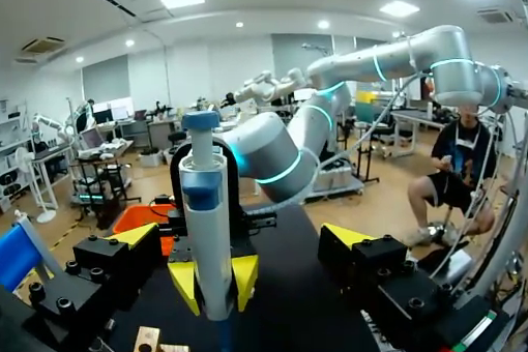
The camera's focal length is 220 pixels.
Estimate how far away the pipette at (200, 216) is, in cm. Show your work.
True size ≈ 2.3 cm
Opposite edges: (185, 217), (229, 215)
Size in the image = √((229 − 185)² + (217 − 215)²) = 44 px
Distance = focal length × true size ÷ size in the image = 220 × 2.3 ÷ 44 = 11.5 cm
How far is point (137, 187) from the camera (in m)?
2.86
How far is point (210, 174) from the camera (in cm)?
10.3
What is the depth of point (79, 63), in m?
4.26
